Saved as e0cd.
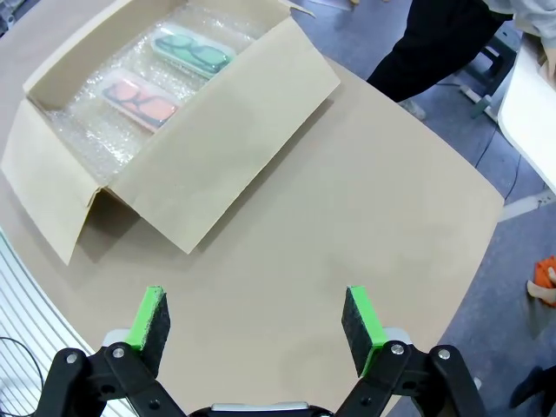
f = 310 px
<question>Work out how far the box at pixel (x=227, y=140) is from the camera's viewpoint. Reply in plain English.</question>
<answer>37.7 cm from the camera.</answer>
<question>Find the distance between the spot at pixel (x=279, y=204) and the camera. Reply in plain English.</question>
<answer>The spot at pixel (x=279, y=204) sits about 42.6 cm away.</answer>
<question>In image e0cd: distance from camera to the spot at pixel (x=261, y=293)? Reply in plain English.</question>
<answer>That's 39.7 cm.</answer>
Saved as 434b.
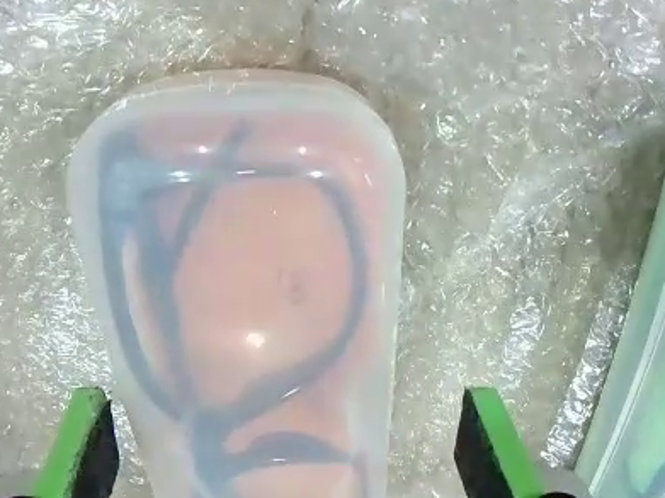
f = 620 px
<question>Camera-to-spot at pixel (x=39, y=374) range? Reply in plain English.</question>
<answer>I'd say 16.2 cm.</answer>
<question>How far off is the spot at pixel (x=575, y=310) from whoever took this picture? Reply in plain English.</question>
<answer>15.0 cm, roughly.</answer>
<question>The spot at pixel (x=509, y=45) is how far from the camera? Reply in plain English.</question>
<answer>Close to 11.7 cm.</answer>
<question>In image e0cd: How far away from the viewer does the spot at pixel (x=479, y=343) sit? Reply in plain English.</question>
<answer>It's roughly 120.1 cm from the lens.</answer>
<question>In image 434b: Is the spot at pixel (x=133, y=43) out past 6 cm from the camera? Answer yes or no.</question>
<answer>yes</answer>
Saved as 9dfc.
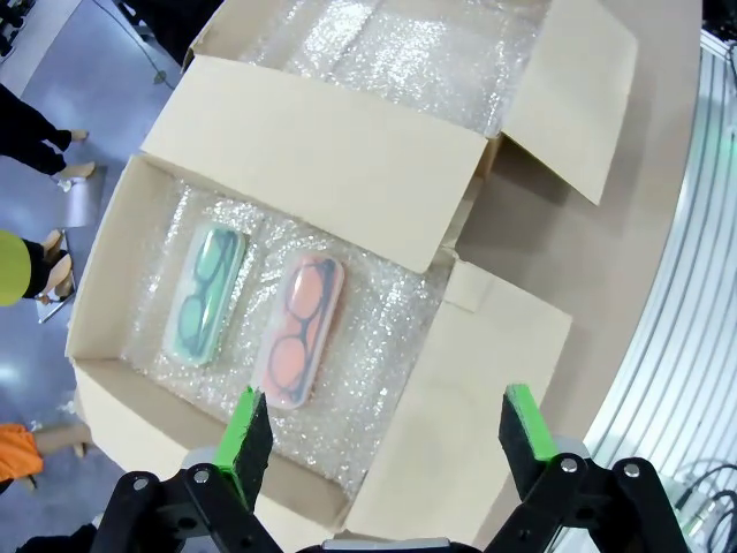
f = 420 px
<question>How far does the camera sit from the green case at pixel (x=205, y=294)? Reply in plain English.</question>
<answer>Its depth is about 45.5 cm.</answer>
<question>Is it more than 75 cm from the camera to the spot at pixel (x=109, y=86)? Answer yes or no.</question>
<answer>yes</answer>
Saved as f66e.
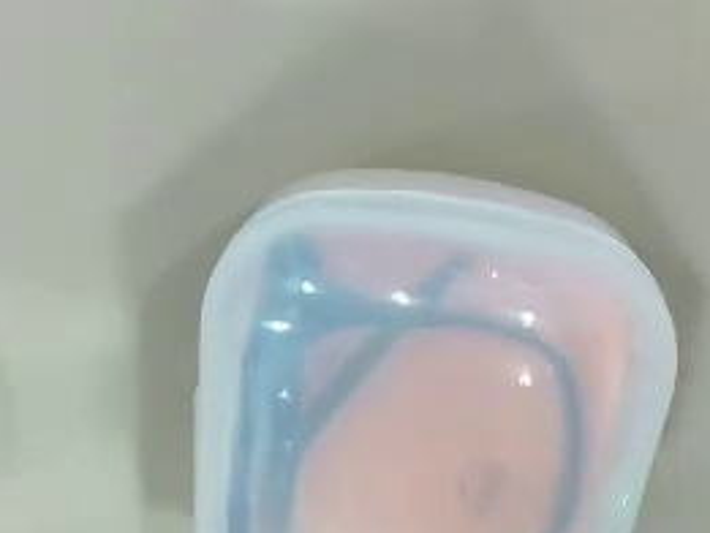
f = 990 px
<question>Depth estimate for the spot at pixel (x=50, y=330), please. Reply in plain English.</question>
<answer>Approximately 15.3 cm.</answer>
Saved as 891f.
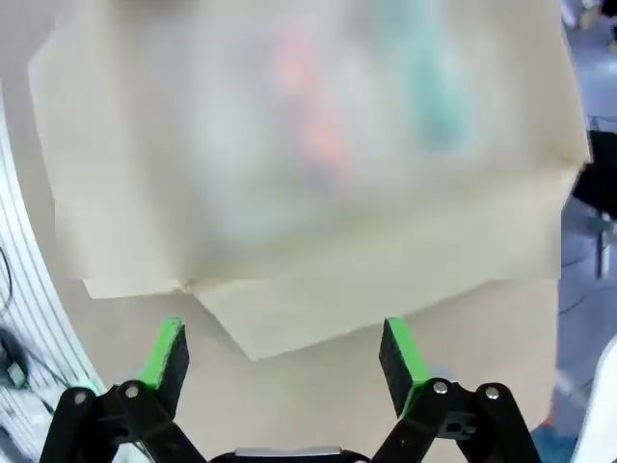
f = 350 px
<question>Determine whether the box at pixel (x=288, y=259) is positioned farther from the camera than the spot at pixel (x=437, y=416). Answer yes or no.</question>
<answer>yes</answer>
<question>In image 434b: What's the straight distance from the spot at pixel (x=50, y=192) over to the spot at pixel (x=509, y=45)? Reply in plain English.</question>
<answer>It's about 10.7 cm.</answer>
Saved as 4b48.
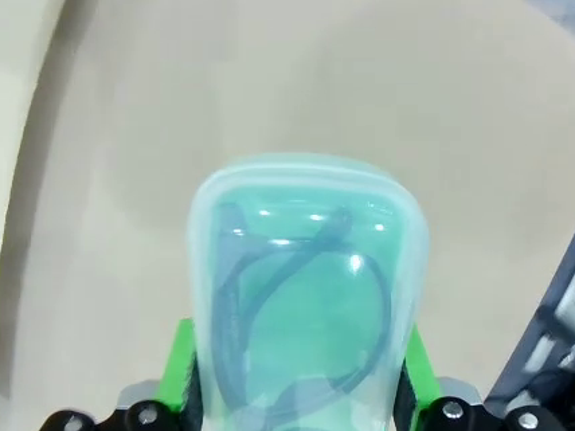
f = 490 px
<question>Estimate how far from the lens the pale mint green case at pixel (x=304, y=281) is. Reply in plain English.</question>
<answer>Approximately 11.2 cm.</answer>
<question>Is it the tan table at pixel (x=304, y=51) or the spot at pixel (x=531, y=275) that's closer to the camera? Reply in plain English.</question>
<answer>The tan table at pixel (x=304, y=51), it seems.</answer>
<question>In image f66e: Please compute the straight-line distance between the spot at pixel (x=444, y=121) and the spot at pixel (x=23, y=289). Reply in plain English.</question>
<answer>Estimated: 7.1 cm.</answer>
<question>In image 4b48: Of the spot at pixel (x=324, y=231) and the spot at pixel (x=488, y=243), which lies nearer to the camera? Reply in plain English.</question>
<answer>It's the spot at pixel (x=324, y=231).</answer>
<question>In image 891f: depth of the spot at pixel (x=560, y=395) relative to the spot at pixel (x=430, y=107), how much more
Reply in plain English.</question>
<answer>About 125.2 cm further away.</answer>
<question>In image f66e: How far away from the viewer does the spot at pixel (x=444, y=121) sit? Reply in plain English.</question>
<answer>Looks like 13.3 cm.</answer>
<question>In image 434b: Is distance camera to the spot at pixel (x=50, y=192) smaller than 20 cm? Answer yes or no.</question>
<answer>yes</answer>
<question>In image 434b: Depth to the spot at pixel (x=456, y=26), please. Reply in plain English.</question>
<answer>Somewhere near 11.5 cm.</answer>
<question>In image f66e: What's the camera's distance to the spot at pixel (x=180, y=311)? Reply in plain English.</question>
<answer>It's 14.8 cm away.</answer>
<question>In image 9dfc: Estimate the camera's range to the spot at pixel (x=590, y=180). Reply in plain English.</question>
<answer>Looks like 33.6 cm.</answer>
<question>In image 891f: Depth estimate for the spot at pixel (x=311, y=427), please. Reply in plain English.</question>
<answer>I'd estimate 38.6 cm.</answer>
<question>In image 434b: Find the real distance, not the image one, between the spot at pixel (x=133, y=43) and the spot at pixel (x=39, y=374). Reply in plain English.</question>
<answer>Around 10.1 cm, point to point.</answer>
